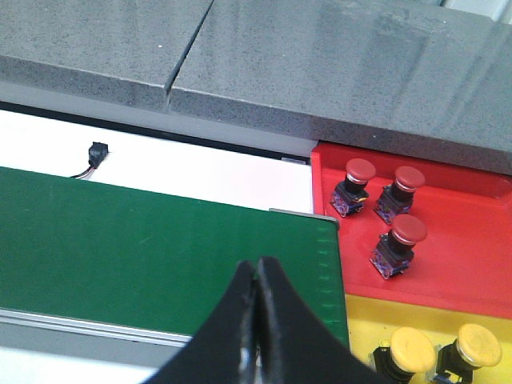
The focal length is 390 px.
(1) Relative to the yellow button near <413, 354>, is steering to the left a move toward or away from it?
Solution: away from
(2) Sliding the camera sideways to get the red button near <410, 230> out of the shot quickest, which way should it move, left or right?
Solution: left
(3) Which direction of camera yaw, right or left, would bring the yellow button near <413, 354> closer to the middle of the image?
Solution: right
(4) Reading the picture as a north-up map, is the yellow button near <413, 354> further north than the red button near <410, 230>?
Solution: no
